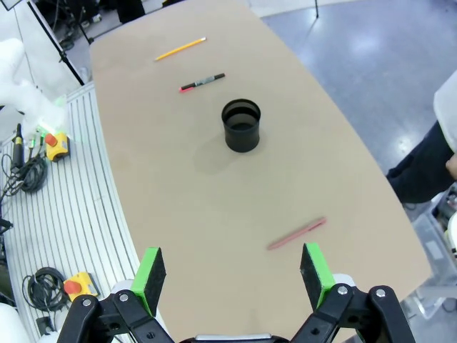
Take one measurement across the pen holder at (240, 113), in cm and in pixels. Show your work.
Actual span ~ 11.9 cm
Edges: (240, 99), (240, 151)
Span in pixels = 151 - 99 = 52 px
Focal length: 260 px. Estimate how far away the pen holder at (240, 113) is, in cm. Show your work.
Depth = focal length * actual span / span in pixels = 260 * 11.9 / 52 = 59.5 cm
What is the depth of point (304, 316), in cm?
46.3
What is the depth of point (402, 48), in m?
1.927
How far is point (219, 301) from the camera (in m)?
0.491
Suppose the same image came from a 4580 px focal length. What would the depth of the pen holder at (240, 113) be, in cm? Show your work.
Depth = focal length * actual span / span in pixels = 4580 * 11.9 / 52 = 1048.1 cm
